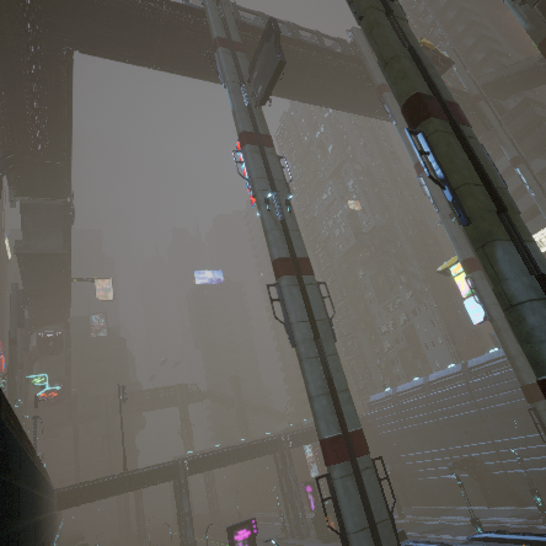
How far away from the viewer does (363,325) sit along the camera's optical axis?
3127 inches

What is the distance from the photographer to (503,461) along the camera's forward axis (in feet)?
127

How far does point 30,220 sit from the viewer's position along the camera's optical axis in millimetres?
45318

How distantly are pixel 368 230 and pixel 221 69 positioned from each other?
49978 millimetres

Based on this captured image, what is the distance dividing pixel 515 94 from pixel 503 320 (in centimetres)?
3676

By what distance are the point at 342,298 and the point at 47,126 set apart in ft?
193

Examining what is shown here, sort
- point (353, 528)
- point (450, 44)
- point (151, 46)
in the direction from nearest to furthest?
1. point (353, 528)
2. point (151, 46)
3. point (450, 44)

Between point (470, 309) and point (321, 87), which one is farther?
point (321, 87)

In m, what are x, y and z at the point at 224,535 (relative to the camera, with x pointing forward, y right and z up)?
(66.85, -8.18, -44.75)

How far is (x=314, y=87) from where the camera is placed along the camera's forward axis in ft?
128

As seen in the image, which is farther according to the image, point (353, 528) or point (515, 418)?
point (515, 418)

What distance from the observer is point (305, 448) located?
70.4 meters

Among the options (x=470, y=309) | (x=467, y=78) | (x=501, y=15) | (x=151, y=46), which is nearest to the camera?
(x=470, y=309)

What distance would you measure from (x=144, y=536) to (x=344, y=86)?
77895 millimetres

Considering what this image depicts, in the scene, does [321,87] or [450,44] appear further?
[450,44]

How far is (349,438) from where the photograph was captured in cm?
1732

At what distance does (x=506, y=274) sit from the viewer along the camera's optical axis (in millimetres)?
10001

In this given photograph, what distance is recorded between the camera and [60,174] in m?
41.4

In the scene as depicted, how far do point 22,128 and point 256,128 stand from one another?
24.2 meters

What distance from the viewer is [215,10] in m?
29.6

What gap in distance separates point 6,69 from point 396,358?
6629 cm

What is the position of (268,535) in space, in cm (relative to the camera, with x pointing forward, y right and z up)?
(5524, -52, -3701)

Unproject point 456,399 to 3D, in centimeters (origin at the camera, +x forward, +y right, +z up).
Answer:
(4338, 2045, -1398)
